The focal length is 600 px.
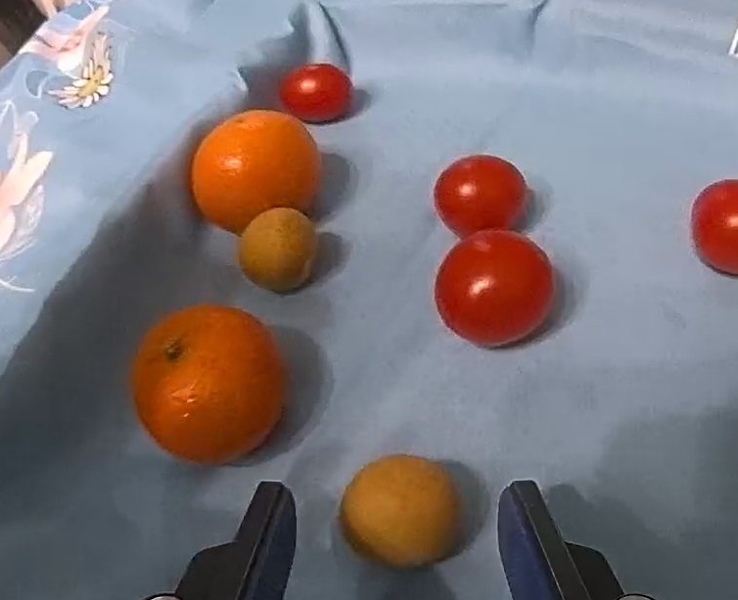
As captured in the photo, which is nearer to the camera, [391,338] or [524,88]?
[391,338]

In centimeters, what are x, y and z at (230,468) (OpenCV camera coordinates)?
(-3.8, 4.5, 15.6)

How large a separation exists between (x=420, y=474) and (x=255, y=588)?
0.050 meters

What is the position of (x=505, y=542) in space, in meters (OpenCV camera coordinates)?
(0.026, 0.046, 0.106)

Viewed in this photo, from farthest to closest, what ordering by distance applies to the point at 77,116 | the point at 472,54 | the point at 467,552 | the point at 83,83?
1. the point at 83,83
2. the point at 77,116
3. the point at 472,54
4. the point at 467,552

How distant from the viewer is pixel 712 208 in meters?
0.153

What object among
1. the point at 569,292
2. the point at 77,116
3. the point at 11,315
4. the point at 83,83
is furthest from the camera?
the point at 83,83

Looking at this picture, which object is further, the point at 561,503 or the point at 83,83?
the point at 83,83

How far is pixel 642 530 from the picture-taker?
120mm

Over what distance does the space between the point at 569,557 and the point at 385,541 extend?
0.046 meters

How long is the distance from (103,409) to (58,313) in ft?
0.110

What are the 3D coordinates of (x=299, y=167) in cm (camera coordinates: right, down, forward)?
(-2.3, -4.4, 19.8)

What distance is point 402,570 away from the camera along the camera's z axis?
12.8 cm

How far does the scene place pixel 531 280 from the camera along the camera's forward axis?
0.148 metres

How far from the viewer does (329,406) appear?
163mm

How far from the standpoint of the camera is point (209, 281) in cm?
20.5

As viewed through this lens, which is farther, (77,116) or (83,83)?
(83,83)

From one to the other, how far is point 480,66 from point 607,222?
104 mm

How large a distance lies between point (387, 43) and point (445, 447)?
19.5 centimetres

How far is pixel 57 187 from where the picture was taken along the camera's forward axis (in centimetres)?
27.3

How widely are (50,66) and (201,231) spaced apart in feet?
0.928

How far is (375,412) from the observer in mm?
158

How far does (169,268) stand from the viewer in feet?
0.675
